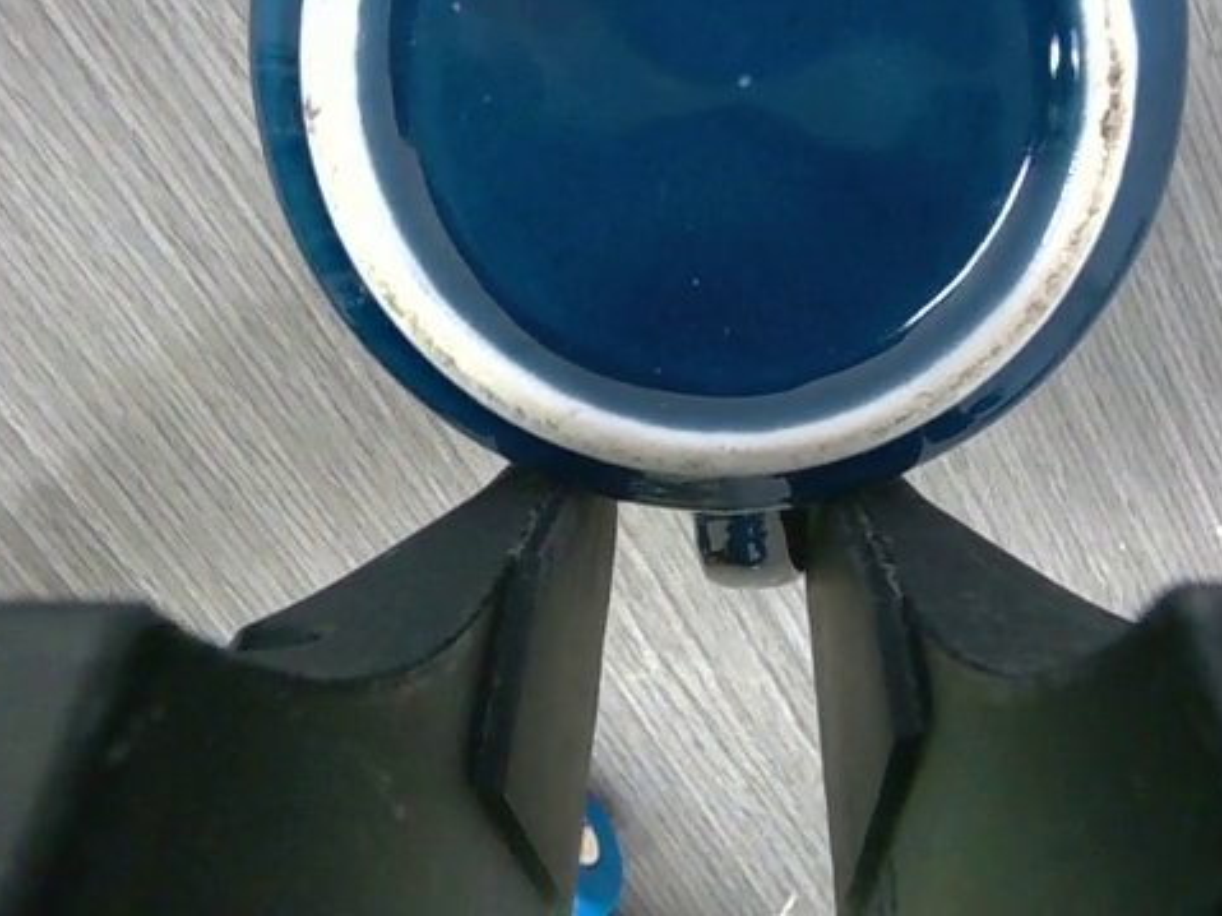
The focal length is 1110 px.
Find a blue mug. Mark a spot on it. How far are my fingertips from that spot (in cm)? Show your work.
Where the fingertips would meet: pixel (703, 443), depth ≈ 14.9 cm
Blue mug: pixel (718, 21), depth ≈ 10.2 cm
Forward = object depth − fingertip depth = 10.2 − 14.9 = -4.7 cm
Right of the fingertips ≈ 0.2 cm
Down from the fingertips ≈ -4.5 cm
Straight-line distance = √(forward² + right² + down²) = √((-4.7)² + 0.2² + (-4.5)²) = 6.5 cm
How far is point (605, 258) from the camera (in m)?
0.108
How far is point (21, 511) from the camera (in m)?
0.199
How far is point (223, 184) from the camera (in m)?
0.181
